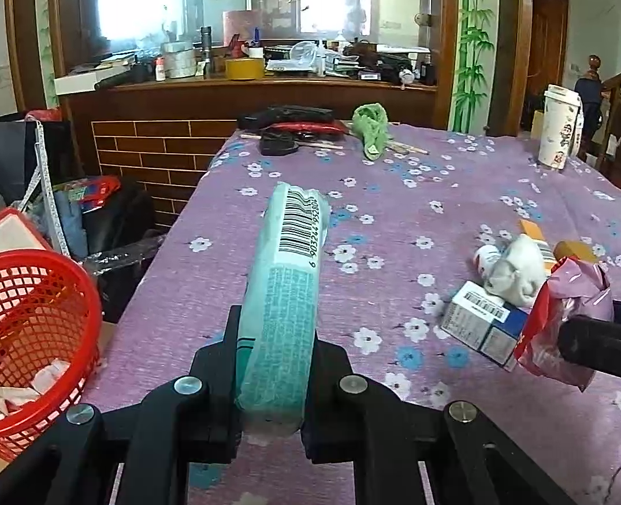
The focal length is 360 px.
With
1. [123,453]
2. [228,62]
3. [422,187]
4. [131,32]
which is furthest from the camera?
[131,32]

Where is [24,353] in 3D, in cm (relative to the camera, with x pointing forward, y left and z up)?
(30.4, 32.7, -12.8)

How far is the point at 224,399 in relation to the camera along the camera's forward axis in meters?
0.077

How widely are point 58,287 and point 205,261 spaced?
0.507ft

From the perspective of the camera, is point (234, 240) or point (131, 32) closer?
point (234, 240)

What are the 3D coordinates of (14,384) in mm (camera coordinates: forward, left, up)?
(289, 340, -168)

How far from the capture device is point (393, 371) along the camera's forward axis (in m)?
0.252

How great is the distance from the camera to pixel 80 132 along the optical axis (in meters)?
0.994

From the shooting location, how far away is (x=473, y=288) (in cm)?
27.8

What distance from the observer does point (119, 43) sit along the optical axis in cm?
98.0

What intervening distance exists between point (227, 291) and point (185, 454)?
250 millimetres

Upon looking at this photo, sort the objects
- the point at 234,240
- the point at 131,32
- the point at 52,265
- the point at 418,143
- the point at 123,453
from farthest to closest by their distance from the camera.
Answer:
the point at 131,32 → the point at 418,143 → the point at 234,240 → the point at 52,265 → the point at 123,453

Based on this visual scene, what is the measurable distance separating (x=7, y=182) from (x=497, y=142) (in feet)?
4.515

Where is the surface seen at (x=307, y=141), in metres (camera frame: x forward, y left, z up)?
(0.650, 0.003, 0.209)

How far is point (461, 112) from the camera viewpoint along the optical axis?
3.463 ft

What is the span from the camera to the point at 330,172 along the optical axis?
0.548m

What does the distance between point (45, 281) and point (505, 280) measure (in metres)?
0.415

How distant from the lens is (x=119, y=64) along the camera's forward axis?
2.885ft

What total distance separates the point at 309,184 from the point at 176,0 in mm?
929

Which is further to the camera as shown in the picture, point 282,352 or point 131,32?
point 131,32

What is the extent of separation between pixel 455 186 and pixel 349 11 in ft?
2.409

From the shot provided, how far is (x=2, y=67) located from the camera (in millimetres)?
933

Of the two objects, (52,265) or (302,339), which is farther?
(52,265)
